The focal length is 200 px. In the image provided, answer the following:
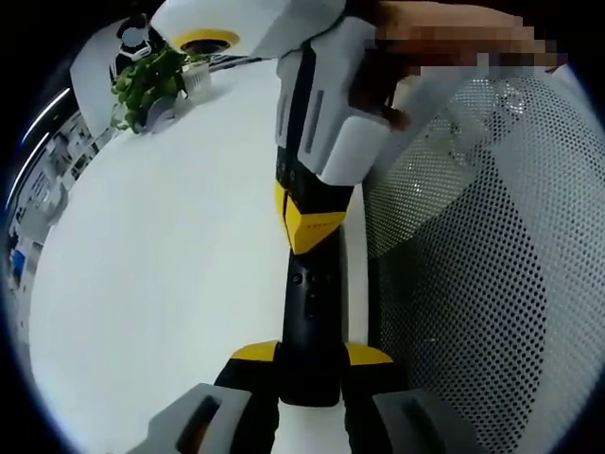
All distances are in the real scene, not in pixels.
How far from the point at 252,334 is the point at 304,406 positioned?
0.063 meters

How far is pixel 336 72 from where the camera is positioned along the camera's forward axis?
0.050 meters

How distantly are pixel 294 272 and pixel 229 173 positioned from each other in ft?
0.528

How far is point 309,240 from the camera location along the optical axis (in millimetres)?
122

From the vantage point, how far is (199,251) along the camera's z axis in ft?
0.536

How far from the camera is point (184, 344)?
11.9 centimetres

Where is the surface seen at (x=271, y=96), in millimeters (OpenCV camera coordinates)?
(-99, -349, 374)

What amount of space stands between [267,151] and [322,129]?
198 mm

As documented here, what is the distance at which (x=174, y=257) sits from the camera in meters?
0.160

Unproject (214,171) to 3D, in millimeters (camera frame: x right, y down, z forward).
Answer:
(-127, -91, 222)

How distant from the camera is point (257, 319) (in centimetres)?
13.4

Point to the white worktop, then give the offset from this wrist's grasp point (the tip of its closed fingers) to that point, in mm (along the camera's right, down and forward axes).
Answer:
(161, 255), offset (-153, -37, 36)

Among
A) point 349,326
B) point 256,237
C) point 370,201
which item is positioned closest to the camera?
point 349,326

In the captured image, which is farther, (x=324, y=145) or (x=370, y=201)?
(x=370, y=201)

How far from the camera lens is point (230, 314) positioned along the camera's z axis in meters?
0.135

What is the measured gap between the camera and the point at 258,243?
0.546 ft

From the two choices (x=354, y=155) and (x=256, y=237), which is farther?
(x=256, y=237)

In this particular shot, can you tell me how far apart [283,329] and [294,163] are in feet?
0.328
